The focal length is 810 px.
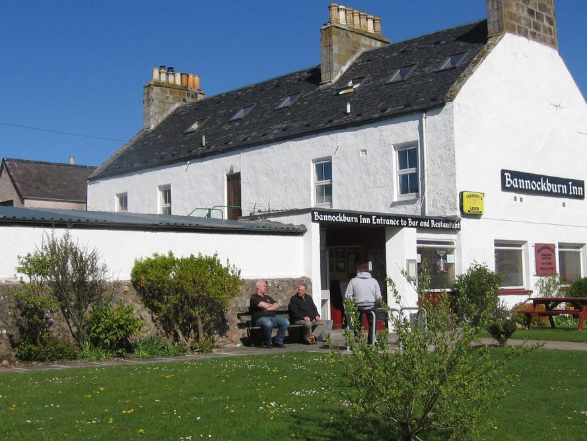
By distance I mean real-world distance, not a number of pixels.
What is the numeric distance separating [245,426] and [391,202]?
1494 centimetres

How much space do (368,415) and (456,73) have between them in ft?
51.5

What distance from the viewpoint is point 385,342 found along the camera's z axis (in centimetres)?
690

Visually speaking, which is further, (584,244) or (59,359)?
(584,244)

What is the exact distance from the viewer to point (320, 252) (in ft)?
64.7

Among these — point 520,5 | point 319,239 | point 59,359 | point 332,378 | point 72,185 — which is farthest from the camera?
point 72,185

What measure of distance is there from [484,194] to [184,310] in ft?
31.7

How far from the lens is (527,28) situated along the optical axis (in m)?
23.6

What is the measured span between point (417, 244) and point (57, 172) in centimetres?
2785

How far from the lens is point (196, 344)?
1556cm

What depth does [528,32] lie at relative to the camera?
932 inches

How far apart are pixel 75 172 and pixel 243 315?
95.5ft

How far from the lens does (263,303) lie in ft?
53.0

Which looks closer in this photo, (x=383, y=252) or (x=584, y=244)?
(x=383, y=252)

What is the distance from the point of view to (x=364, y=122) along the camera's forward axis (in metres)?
22.5

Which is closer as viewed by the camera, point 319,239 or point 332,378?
point 332,378

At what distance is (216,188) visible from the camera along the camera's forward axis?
26897mm

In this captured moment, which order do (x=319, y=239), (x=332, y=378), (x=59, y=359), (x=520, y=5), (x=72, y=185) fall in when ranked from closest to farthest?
(x=332, y=378) → (x=59, y=359) → (x=319, y=239) → (x=520, y=5) → (x=72, y=185)

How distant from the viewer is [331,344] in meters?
7.39

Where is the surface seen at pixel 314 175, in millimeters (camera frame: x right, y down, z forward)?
(632, -1345, 24071)

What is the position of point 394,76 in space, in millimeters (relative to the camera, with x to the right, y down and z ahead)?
(3014, -4295, 23949)

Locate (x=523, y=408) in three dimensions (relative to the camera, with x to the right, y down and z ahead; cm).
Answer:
(246, 200, 867)

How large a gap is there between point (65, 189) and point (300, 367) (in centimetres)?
3159
